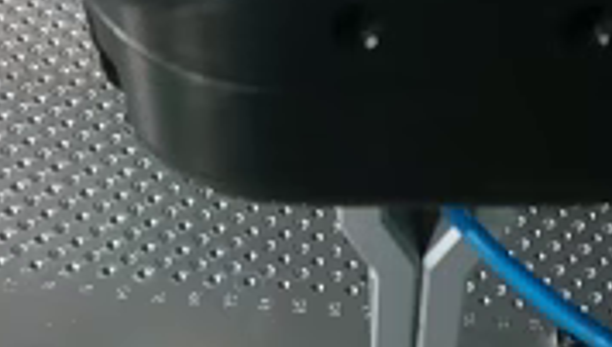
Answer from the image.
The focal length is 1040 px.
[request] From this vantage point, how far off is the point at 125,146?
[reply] I'd estimate 66.8 centimetres.
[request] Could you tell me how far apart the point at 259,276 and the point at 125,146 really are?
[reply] About 13.3 centimetres, straight-line.
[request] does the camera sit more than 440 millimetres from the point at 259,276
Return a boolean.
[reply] true
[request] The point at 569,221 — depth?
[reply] Somewhere near 66.8 centimetres.
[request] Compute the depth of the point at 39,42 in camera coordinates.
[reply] Around 73.1 centimetres.
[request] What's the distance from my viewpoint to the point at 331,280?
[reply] Close to 60.9 centimetres.
